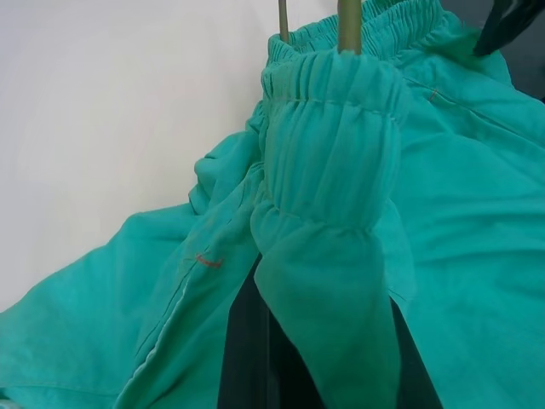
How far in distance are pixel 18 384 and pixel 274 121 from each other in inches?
5.62

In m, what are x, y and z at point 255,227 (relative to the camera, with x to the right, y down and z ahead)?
(-0.004, 0.004, 0.068)

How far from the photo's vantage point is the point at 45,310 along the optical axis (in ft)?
0.454

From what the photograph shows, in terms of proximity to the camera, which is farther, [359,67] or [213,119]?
[213,119]

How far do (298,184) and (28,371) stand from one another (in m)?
0.137

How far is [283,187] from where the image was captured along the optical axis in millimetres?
63

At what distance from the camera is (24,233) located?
0.646 feet

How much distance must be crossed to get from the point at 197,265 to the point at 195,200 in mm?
49

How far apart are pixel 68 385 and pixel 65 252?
84 mm

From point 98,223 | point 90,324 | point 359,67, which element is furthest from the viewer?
point 98,223

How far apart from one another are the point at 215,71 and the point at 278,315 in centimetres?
23.3

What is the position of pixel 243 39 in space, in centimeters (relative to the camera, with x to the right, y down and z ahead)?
(-2.3, -13.5, 27.0)

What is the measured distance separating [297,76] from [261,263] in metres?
0.035

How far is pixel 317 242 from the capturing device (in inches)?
2.33

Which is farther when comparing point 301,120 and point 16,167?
point 16,167

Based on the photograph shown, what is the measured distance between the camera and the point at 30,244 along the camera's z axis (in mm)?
193

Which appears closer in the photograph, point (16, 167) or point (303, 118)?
point (303, 118)

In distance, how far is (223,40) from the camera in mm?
272

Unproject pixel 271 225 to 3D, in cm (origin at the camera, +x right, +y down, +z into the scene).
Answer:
(0.0, 0.4, 6.5)

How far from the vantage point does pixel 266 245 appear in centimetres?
6.5

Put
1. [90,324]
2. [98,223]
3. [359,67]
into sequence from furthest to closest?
[98,223] > [90,324] > [359,67]

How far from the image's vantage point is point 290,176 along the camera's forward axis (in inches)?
2.44

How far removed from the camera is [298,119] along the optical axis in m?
0.061
